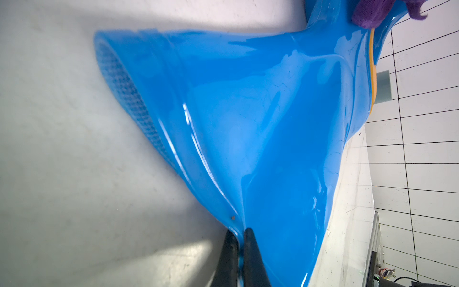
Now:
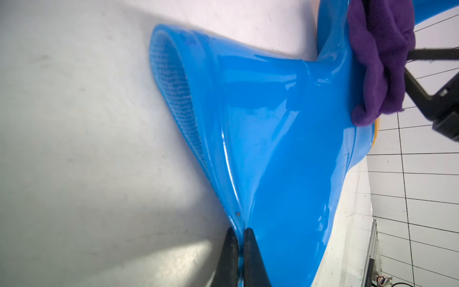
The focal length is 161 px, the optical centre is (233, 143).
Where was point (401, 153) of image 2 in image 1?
[403, 143]
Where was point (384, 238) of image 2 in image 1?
[386, 229]
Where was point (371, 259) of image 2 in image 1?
[373, 252]
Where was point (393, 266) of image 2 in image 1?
[395, 257]
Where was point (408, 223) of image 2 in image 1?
[411, 214]
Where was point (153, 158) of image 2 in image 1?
[107, 171]
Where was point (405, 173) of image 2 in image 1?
[407, 164]
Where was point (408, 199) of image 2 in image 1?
[410, 189]
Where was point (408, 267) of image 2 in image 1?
[411, 257]
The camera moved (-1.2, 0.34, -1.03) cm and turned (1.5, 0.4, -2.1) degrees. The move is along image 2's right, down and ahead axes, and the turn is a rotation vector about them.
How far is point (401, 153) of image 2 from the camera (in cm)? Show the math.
In image 1: (403, 143)
Lens distortion: small
Without the rotation = (403, 143) rotated by (-1.5, -0.4, 2.1) degrees = (401, 153)
Disparity in x = 401 − 401 = 0 px, too small to triangulate
Depth ≈ 54.5 cm
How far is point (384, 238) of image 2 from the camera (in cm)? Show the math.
In image 1: (386, 229)
Lens distortion: small, but non-square pixels can throw off triangulation
Depth ≈ 59.9 cm
